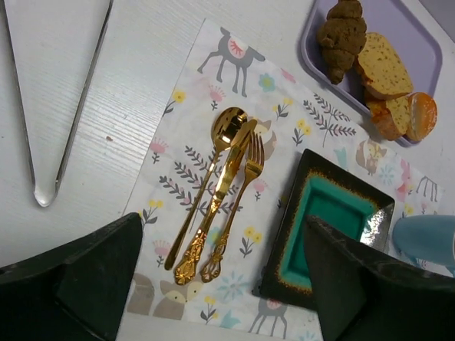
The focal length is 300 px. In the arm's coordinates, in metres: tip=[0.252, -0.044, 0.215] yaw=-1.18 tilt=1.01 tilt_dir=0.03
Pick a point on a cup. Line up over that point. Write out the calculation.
Cup: pixel (445, 240)
Spot straight below the gripper: (136, 207)
Offset right in the picture ≈ 0.428 m
Offset up in the picture ≈ -0.056 m
Picture right, in the arm's axes = (cos(yaw), sin(yaw)) = (cos(-1.18), sin(-1.18)) = (0.381, -0.925)
Picture up, in the arm's axes = (-sin(yaw), cos(yaw)) = (0.925, 0.381)
Move = offset right × picture right + offset up × picture up = 0.428 × (0.381, -0.925) + (-0.056) × (0.925, 0.381) = (0.111, -0.417) m
Target = tip + move = (0.252, -0.044) + (0.111, -0.417) = (0.363, -0.461) m
Distance to move = √(0.111² + (-0.417)²) = 0.432 m
Lined up before the move (within 0.02 m)? 0.432 ≥ 0.02, so no
